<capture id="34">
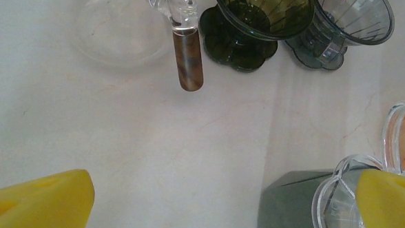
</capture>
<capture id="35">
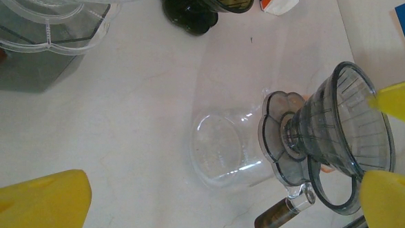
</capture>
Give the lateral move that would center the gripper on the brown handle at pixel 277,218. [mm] 58 right
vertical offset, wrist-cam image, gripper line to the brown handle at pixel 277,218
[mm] 184 down
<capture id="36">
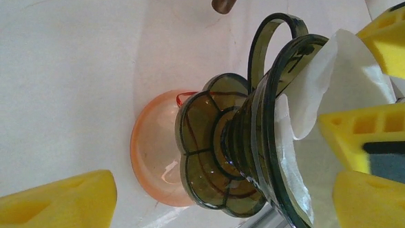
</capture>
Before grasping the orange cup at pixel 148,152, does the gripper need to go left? yes
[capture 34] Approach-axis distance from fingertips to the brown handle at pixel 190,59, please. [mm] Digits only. 140
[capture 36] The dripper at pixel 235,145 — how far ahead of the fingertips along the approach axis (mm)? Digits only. 51
